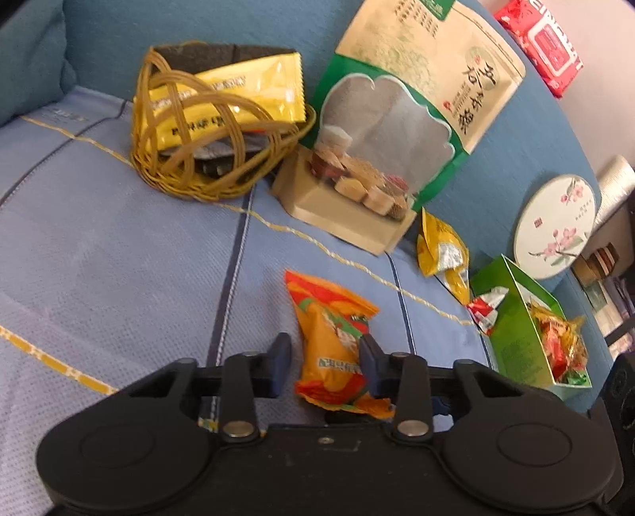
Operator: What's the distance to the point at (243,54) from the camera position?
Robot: 14.4 cm
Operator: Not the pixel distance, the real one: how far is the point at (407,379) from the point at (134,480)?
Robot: 7.6 cm
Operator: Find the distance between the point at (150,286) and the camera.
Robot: 13.6 cm
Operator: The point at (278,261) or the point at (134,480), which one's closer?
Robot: the point at (134,480)
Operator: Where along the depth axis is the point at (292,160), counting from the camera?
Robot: 25.3 cm
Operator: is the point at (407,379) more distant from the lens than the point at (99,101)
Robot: no
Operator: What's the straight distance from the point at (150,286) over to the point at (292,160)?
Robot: 17.1 cm
